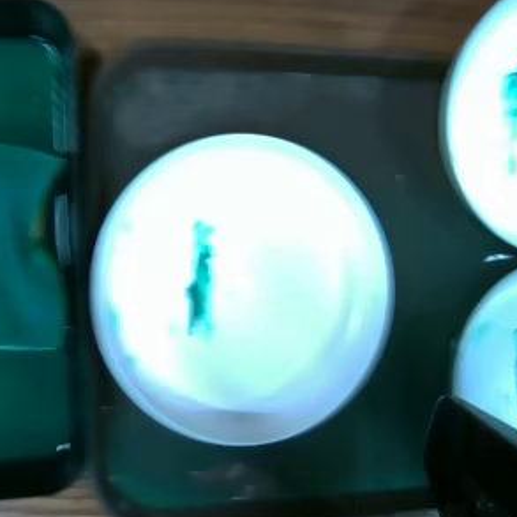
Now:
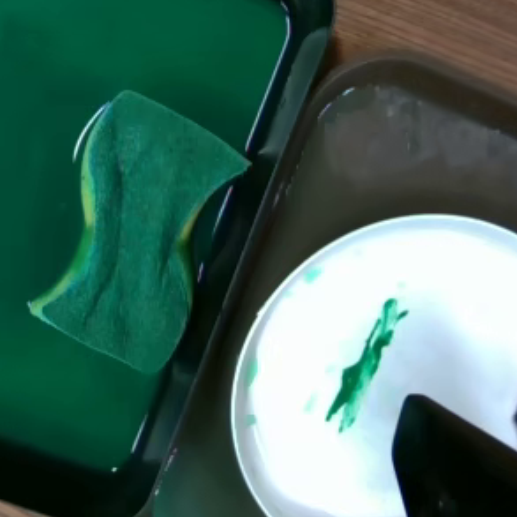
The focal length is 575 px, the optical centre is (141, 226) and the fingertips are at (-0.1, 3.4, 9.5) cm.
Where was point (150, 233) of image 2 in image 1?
[5, 240]
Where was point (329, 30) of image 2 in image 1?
[74, 48]
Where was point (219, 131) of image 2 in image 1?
[28, 143]
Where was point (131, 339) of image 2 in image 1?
[26, 328]
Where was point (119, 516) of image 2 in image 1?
[72, 473]
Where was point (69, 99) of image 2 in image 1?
out of view
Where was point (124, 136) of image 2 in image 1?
out of view
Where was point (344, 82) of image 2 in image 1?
[111, 78]
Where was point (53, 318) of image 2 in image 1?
out of view
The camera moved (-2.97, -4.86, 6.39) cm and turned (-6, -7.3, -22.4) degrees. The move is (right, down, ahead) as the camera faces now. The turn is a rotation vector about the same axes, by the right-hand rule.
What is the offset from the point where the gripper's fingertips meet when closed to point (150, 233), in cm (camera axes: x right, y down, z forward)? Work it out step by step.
Match in image 1: (5, 240)
Lens distortion: small
With the camera's turn undone = (5, 240) rotated by (6, 7.3, 22.4) degrees = (94, 143)
Parallax in y = 143 - 233 = -90 px
Pixels from centre = 143 - 226 = -83 px
Depth = (focal length * move down - pixels from centre * move ahead) / parallax = (575 * (-4.86) - (-83) * 6.39) / (-90) = (-2794.5 - (-530.37)) / (-90) = -2264.13 / (-90) = 25.2 cm
Right of the camera = (x - centre x) * depth / focal length = (150 - 141) * 25.2 / 575 = 0.4 cm
Down from the camera = (y - centre y) * depth / focal length = (233 - 226) * 25.2 / 575 = 0.3 cm
From the fingertips = (right, down, depth) - fingertips = (0.4, 0.3, 25.2) - (-0.1, 3.4, 9.5) = (0.5, -3.1, 15.7) cm
Between the fingers? no
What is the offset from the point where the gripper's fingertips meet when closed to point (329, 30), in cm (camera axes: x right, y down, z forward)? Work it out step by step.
Match in image 1: (74, 48)
Lens distortion: small
With the camera's turn undone = (74, 48) rotated by (6, 7.3, 22.4) degrees = (232, -18)
Parallax in x = 232 - 329 = -97 px
Pixels from centre = 232 - 141 = 91 px
Depth = (focal length * move right - pixels from centre * move ahead) / parallax = (575 * (-2.97) - 91 * 6.39) / (-97) = (-1707.75 - 581.49) / (-97) = -2289.24 / (-97) = 23.6 cm
Right of the camera = (x - centre x) * depth / focal length = (329 - 141) * 23.6 / 575 = 7.7 cm
Down from the camera = (y - centre y) * depth / focal length = (30 - 226) * 23.6 / 575 = -8.0 cm
From the fingertips = (right, down, depth) - fingertips = (7.7, -8.0, 23.6) - (-0.1, 3.4, 9.5) = (7.8, -11.4, 14.1) cm
Between the fingers? no
